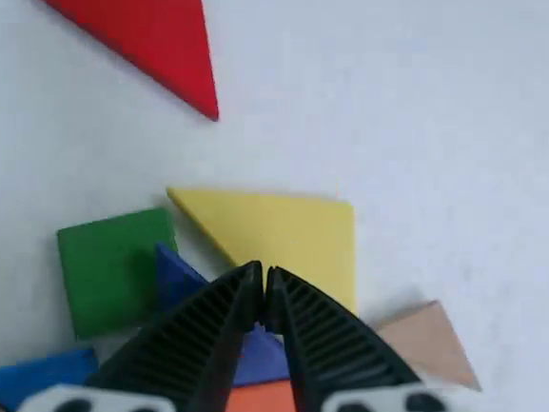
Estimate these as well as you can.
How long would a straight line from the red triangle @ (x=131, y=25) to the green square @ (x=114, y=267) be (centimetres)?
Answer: 9.3 centimeters.
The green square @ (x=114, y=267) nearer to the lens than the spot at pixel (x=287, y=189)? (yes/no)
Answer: Yes.
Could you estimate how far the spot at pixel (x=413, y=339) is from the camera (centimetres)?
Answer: 14.9 centimeters.
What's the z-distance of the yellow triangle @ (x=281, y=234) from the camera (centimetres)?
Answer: 15.2 centimeters.
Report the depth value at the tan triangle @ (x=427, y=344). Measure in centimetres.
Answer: 14.9 centimeters.
